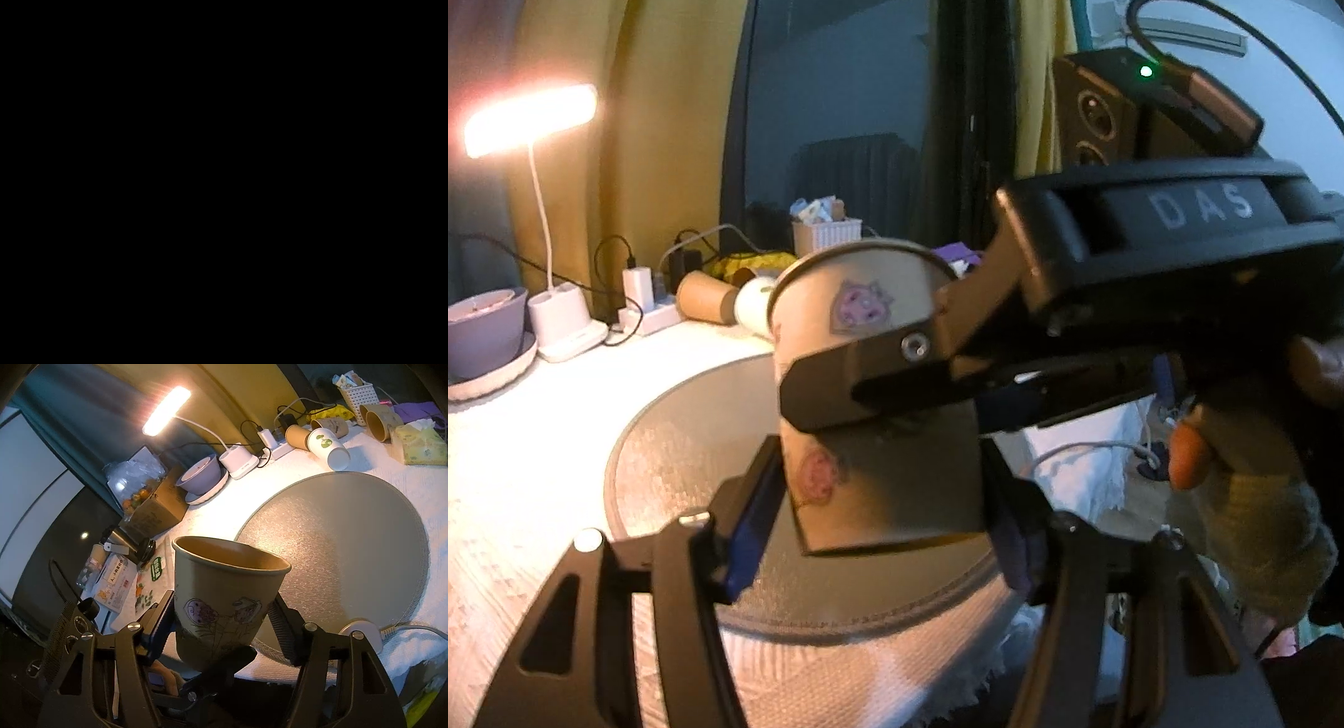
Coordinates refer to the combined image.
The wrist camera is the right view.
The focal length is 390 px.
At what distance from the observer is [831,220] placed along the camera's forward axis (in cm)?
62.7

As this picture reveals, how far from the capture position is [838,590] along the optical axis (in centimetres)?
15.8

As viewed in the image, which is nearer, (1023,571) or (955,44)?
(1023,571)

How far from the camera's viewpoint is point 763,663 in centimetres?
11.8

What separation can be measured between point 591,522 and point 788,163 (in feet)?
2.408

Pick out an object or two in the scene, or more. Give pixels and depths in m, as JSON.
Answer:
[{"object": "round grey mat", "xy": [679, 446], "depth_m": 0.243}]

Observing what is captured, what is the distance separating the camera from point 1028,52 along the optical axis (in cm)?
86.2

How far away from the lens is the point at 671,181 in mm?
445

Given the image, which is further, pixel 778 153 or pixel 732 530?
pixel 778 153

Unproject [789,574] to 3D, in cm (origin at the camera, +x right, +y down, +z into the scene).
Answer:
(-5.1, 10.4, 16.3)

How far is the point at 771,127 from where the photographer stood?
2.014 feet

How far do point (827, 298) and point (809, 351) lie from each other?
0.016 m

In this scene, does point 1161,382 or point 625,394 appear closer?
point 1161,382

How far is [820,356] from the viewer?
86mm

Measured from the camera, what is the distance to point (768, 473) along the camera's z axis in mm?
93

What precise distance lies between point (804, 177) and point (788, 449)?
0.786 metres

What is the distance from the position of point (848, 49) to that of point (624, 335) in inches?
32.76

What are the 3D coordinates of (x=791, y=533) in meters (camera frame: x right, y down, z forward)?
(-0.056, 0.093, 0.188)
